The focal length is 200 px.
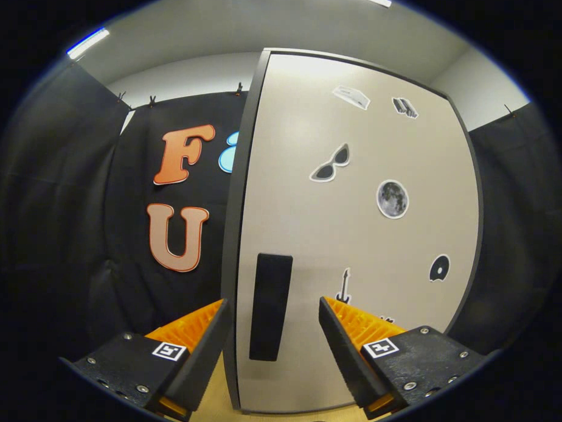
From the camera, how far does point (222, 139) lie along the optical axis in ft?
0.428

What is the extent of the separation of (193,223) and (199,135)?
0.076 m

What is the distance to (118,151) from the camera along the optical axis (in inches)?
4.83

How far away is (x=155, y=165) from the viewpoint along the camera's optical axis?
12.5 centimetres

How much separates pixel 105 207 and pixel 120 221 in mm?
22

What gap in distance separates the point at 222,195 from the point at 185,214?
29 millimetres

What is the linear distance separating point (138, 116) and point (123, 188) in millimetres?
88

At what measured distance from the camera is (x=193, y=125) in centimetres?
13.4

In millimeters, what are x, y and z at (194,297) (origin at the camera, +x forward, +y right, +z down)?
(113, -58, 66)

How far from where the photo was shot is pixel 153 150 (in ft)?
0.418

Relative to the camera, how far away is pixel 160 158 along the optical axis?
0.414ft

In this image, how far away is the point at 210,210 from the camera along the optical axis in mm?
121

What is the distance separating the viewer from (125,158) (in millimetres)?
123

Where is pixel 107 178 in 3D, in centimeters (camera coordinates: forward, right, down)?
(11.6, -14.3, -3.3)
